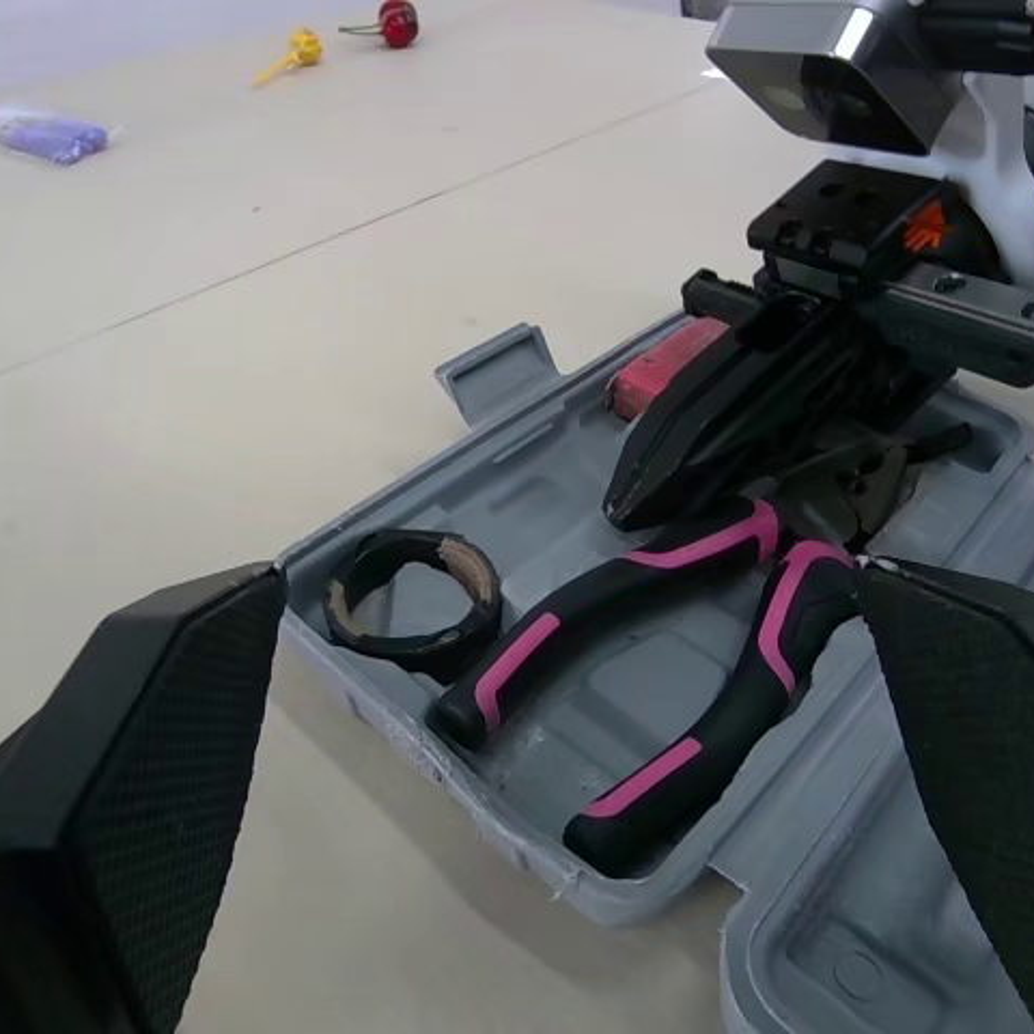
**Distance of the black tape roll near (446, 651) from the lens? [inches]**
It's roughly 7.6 inches from the lens.

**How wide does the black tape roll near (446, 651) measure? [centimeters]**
I'd estimate 4.3 centimeters.

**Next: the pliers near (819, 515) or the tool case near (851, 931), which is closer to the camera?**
Pretty sure it's the tool case.

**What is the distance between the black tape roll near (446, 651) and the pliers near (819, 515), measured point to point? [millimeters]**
About 99 millimeters.

